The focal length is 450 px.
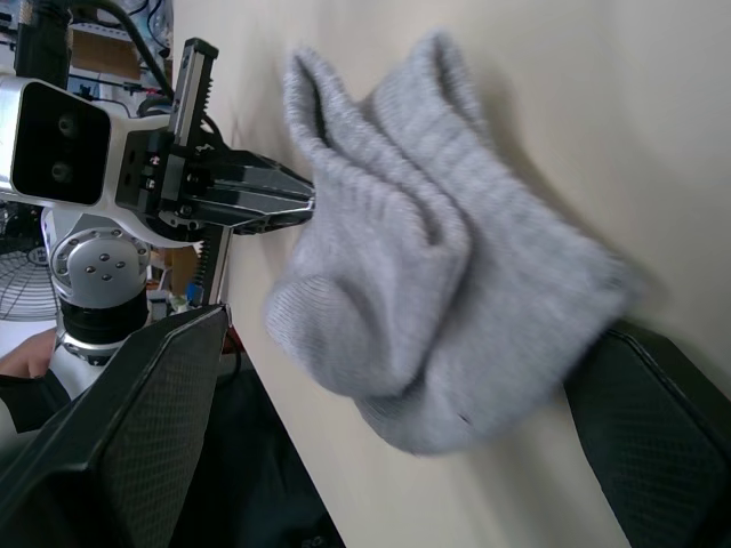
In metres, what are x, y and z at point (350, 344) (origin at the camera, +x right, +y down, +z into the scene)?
(-0.004, 0.017, 0.104)

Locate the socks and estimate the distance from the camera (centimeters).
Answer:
(424, 262), 8.6 centimeters

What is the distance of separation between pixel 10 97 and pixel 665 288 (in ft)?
0.681

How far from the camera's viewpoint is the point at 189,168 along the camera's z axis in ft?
0.622

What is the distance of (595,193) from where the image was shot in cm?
8.5

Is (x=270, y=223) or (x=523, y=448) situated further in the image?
(x=270, y=223)

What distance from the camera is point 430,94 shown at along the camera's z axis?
0.096 meters

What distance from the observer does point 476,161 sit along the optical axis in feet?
0.296

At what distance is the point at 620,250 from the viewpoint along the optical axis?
0.080 meters

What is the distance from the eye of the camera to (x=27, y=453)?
0.055 metres

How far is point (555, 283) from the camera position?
80 mm

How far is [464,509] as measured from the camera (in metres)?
0.129

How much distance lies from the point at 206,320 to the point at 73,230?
22.4 centimetres

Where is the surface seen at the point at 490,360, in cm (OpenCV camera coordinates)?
(2.4, 1.8, 8.7)

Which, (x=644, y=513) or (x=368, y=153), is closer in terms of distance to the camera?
(x=644, y=513)

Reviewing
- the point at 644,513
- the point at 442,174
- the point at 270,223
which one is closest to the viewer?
the point at 644,513

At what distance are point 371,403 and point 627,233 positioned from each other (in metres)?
0.070

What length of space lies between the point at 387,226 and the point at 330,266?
0.028m
